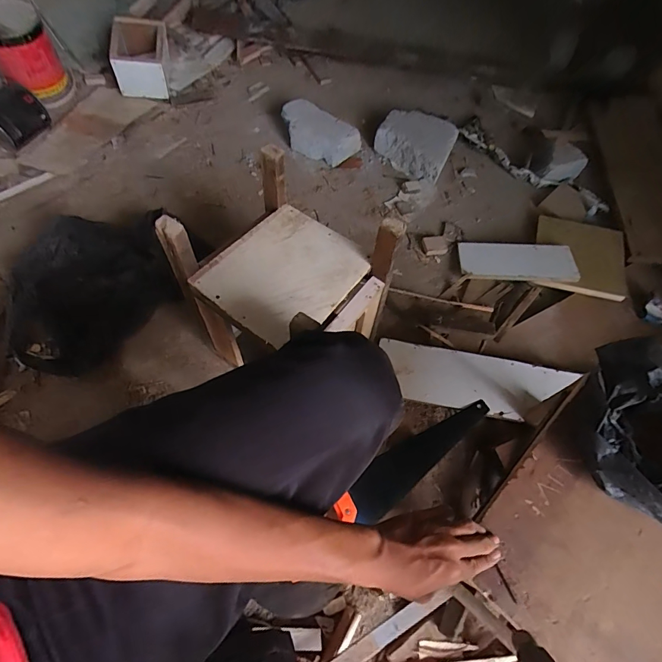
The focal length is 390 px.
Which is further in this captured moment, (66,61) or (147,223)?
(66,61)

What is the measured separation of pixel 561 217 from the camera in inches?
41.03

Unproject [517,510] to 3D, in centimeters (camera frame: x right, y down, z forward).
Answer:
(22.8, 22.0, 47.9)

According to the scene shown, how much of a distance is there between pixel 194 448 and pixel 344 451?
132 mm

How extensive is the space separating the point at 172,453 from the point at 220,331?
0.321m

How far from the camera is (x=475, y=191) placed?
3.503 feet

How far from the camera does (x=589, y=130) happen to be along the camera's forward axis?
120.6 centimetres

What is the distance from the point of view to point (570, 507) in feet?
1.562

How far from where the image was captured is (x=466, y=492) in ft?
2.334

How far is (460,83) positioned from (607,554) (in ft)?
4.338

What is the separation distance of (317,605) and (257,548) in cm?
40.0

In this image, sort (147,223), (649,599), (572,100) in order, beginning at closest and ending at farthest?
(649,599) < (147,223) < (572,100)

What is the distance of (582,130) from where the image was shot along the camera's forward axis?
1.204 meters

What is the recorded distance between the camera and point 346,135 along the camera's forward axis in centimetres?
102.8

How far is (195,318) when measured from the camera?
79.8 centimetres

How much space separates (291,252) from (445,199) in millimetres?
605

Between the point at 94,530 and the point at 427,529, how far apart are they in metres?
0.330

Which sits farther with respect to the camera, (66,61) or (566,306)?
(66,61)

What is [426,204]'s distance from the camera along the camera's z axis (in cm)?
102.0

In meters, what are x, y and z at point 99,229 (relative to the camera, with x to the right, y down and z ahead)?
(-0.466, -0.205, 0.788)

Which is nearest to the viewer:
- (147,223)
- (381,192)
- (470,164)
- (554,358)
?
(147,223)

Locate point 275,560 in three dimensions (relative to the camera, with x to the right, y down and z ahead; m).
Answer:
(-0.047, 0.194, 0.331)

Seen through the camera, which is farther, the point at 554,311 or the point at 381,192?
the point at 381,192
